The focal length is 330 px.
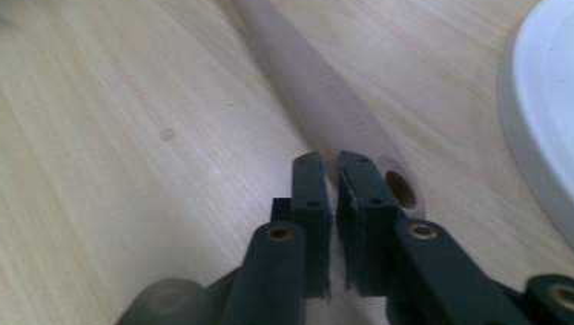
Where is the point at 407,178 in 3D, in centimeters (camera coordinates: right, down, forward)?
(3.3, 0.4, 9.1)

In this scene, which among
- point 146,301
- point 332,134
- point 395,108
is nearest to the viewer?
point 146,301

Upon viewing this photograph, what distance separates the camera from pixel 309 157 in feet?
0.313

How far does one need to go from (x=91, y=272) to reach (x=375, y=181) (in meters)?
0.090

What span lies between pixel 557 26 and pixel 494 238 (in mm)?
107

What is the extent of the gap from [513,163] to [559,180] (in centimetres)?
1.7

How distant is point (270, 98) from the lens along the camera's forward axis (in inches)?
5.52

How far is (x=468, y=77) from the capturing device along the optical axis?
0.143m

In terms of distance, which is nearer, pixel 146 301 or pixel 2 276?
pixel 146 301

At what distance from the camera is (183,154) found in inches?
5.01

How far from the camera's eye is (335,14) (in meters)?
0.170

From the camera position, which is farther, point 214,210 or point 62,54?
point 62,54

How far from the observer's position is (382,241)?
2.87 inches

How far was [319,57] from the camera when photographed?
0.140m

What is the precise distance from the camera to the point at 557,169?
10.5cm

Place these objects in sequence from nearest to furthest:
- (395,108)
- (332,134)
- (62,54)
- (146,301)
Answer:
(146,301) < (332,134) < (395,108) < (62,54)

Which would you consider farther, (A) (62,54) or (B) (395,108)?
(A) (62,54)

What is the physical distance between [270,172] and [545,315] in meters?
0.087

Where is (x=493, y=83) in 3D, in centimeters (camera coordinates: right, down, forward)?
(9.0, -3.4, 14.0)

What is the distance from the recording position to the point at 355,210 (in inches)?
2.90

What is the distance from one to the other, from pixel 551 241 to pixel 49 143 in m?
0.182

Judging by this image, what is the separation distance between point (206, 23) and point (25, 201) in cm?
11.0

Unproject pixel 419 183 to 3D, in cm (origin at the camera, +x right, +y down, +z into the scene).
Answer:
(4.7, 0.7, 11.6)
